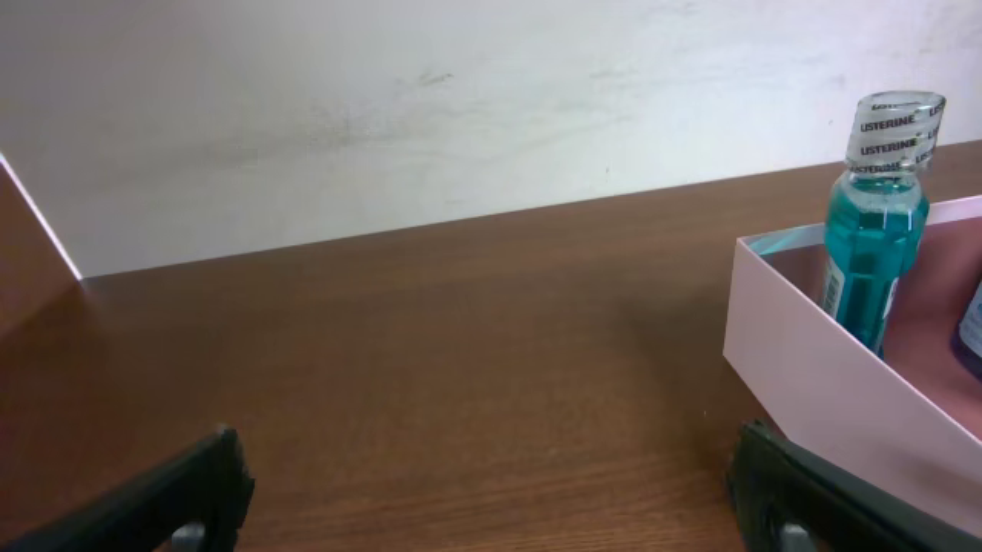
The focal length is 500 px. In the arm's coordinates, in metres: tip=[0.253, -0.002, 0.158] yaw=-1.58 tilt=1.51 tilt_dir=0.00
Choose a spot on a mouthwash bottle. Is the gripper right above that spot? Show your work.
Mouthwash bottle: pixel (875, 230)
Where the gripper would land: below the image
Gap right in the image ≈ 0.178 m
Gap up in the image ≈ 0.151 m
Image right, in the arm's axes = (cos(yaw), sin(yaw)) = (cos(-1.58), sin(-1.58)) = (-0.009, -1.000)
Image up, in the arm's axes = (-sin(yaw), cos(yaw)) = (1.000, -0.009)
Move = gap right · image right + gap up · image up = 0.178 · (-0.009, -1.000) + 0.151 · (1.000, -0.009) = (0.149, -0.179) m
New position = tip + move = (0.253, -0.002) + (0.149, -0.179) = (0.402, -0.181) m
Length of the move = √(0.149² + (-0.179)²) = 0.233 m
Lined up (within 0.02 m)? 0.233 ≥ 0.02, so no
